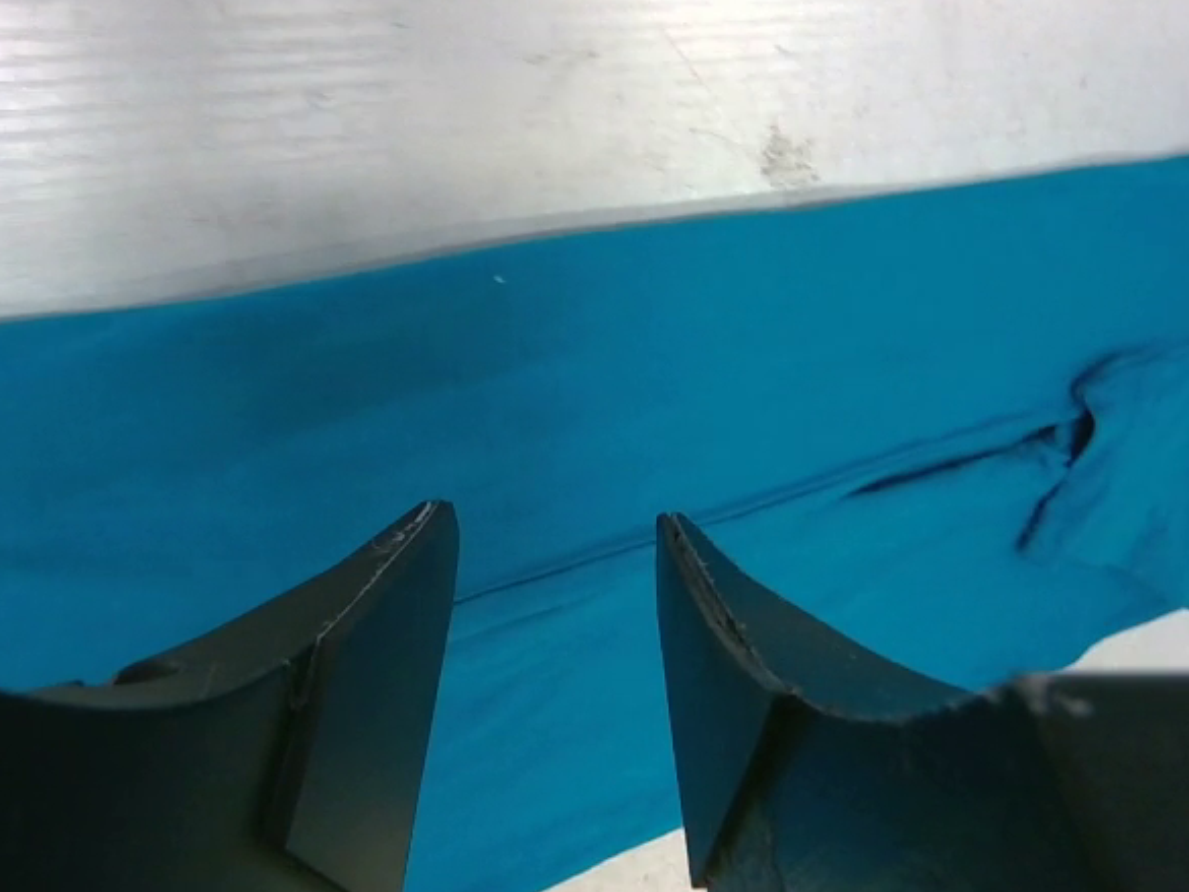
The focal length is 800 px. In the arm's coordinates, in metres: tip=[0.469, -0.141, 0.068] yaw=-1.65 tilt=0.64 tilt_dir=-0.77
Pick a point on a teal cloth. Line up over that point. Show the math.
Teal cloth: pixel (604, 409)
Going straight down, the gripper lands at: (473, 434)
Offset right in the picture ≈ 0.034 m
Offset up in the picture ≈ 0.002 m
Picture right, in the arm's axes = (cos(yaw), sin(yaw)) = (cos(-1.65), sin(-1.65)) = (-0.079, -0.997)
Picture up, in the arm's axes = (-sin(yaw), cos(yaw)) = (0.997, -0.079)
Move = offset right * picture right + offset up * picture up = 0.034 * (-0.079, -0.997) + 0.002 * (0.997, -0.079) = (-0.001, -0.034) m
Target = tip + move = (0.469, -0.141) + (-0.001, -0.034) = (0.468, -0.175) m
Distance to move = sqrt((-0.001)^2 + (-0.034)^2) = 0.034 m
Lined up to begin with (within 0.02 m)? 0.034 >= 0.02, so no
